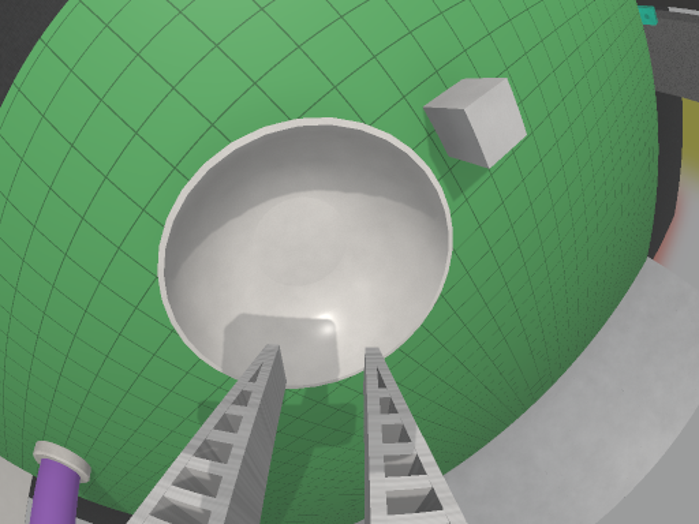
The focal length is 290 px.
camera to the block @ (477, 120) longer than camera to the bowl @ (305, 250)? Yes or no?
no
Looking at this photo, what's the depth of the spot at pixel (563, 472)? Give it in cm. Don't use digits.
forty-four centimetres
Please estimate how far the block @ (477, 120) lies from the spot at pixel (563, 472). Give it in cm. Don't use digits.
seventy-nine centimetres
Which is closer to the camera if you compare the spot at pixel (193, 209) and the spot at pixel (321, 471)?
the spot at pixel (193, 209)
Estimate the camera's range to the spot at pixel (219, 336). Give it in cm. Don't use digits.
sixteen centimetres
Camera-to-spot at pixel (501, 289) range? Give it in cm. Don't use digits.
twenty-nine centimetres
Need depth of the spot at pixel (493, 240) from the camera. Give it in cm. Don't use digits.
twenty-five centimetres
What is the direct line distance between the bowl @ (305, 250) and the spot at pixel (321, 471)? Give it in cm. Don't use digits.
thirty-six centimetres
